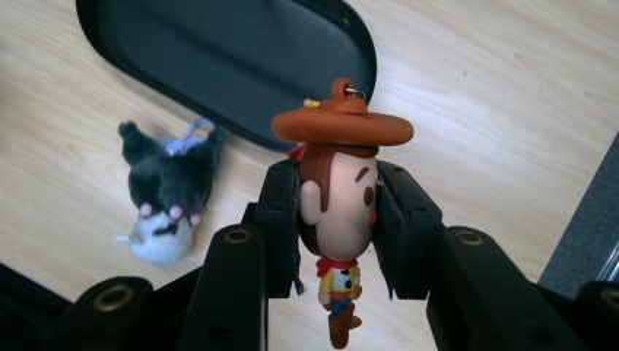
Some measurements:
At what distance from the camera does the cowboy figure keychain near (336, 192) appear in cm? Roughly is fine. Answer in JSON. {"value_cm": 9}
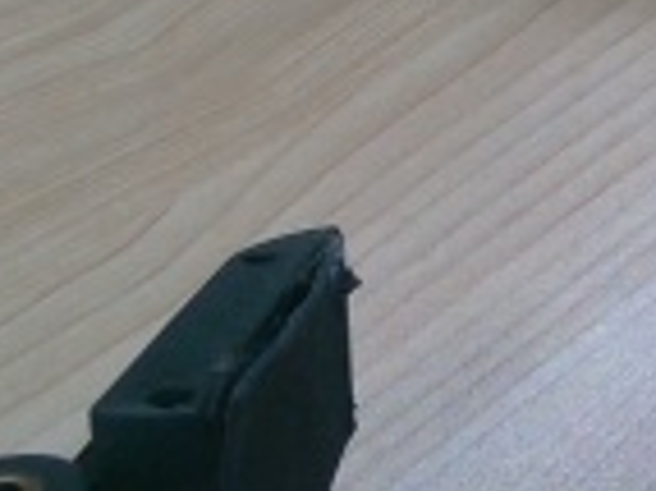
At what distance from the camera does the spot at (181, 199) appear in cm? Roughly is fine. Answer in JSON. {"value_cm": 20}
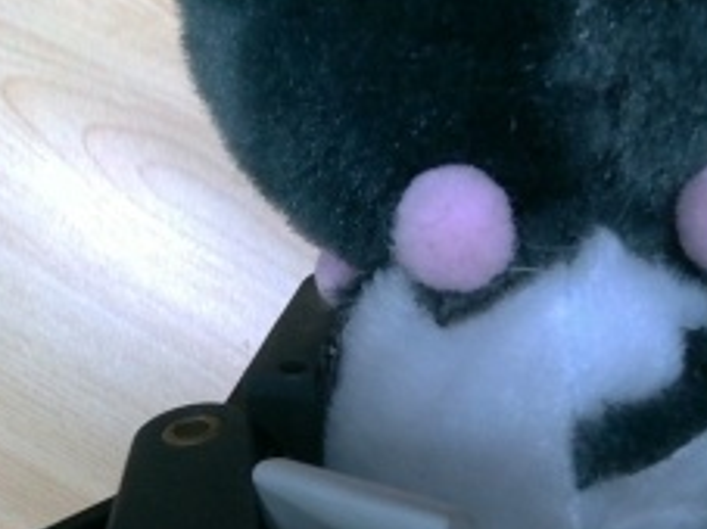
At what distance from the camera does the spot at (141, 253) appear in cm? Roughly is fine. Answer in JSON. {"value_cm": 23}
